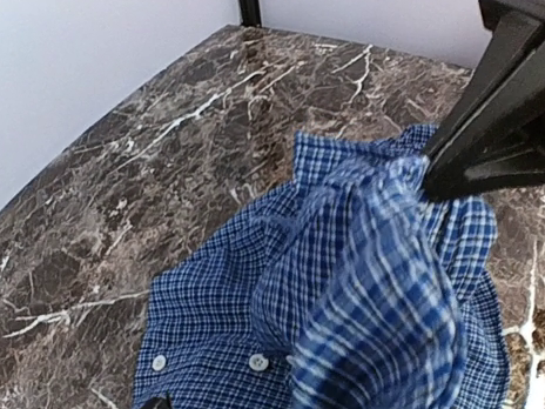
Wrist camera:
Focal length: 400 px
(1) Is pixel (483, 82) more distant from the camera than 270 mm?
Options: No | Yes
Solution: No
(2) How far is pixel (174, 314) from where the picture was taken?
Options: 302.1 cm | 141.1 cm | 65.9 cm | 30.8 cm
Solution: 30.8 cm
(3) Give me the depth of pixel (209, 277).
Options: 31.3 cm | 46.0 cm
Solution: 31.3 cm
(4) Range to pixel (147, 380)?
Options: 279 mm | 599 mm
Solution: 279 mm
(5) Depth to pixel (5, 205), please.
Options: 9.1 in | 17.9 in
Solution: 17.9 in
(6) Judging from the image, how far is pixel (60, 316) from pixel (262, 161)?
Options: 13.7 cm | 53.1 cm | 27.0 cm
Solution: 27.0 cm
